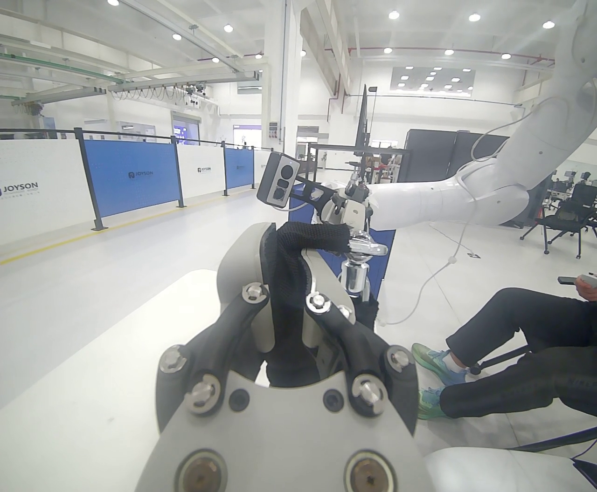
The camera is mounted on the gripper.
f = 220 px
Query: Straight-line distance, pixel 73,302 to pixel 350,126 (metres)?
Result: 6.95
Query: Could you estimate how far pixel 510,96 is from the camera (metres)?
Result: 4.78
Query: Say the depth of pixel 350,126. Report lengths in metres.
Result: 6.28
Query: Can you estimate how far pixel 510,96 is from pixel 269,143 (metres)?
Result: 5.86
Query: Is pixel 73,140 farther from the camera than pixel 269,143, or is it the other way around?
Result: pixel 269,143
